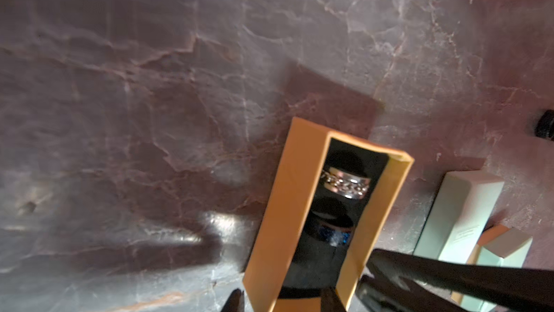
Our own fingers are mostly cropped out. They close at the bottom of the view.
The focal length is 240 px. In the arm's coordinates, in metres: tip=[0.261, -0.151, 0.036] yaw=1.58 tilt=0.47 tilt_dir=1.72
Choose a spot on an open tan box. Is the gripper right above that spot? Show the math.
Open tan box: at (287, 212)
Spot straight below the gripper: (281, 298)
Gap right in the image ≈ 0.006 m
Gap up in the image ≈ 0.032 m
Image right, in the arm's axes = (cos(yaw), sin(yaw)) = (cos(1.58), sin(1.58)) = (-0.009, 1.000)
Image up, in the arm's axes = (-sin(yaw), cos(yaw)) = (-1.000, -0.009)
Move = gap right · image right + gap up · image up = 0.006 · (-0.009, 1.000) + 0.032 · (-1.000, -0.009) = (-0.032, 0.006) m
Target = tip + move = (0.261, -0.151) + (-0.032, 0.006) = (0.229, -0.145) m
Length of the move = √((-0.032)² + 0.006²) = 0.033 m
Lined up (within 0.02 m)? 0.033 ≥ 0.02, so no
